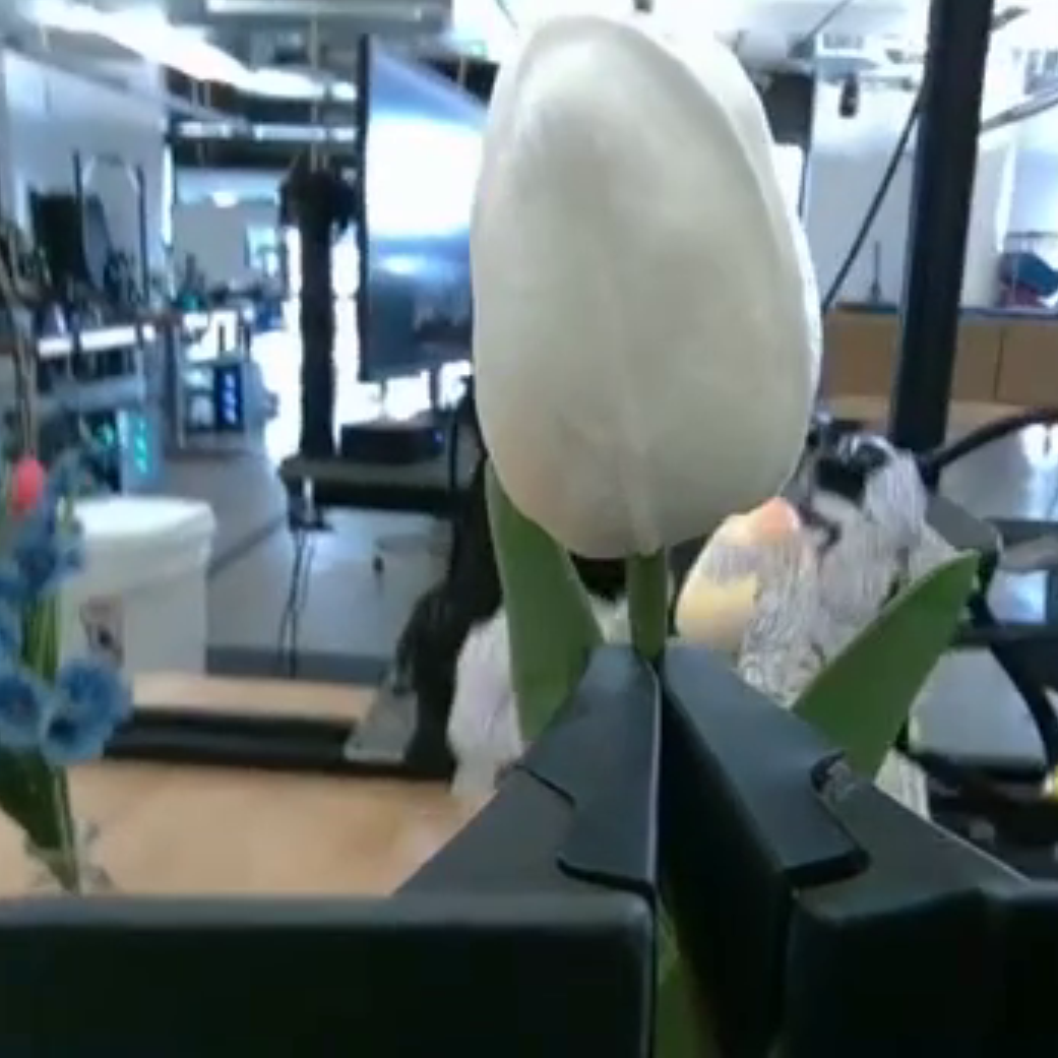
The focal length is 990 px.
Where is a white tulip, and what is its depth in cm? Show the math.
Position in the image: (644, 309)
Endpoints: (646, 28), (646, 550)
Span in the image = 550 - 28 = 522 px
Real span ≈ 5.3 cm
Distance = focal length * real span / span in the image = 990 * 5.3 / 522 = 10.1 cm
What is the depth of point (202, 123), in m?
5.162
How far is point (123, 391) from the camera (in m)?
4.770
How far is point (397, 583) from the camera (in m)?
3.765
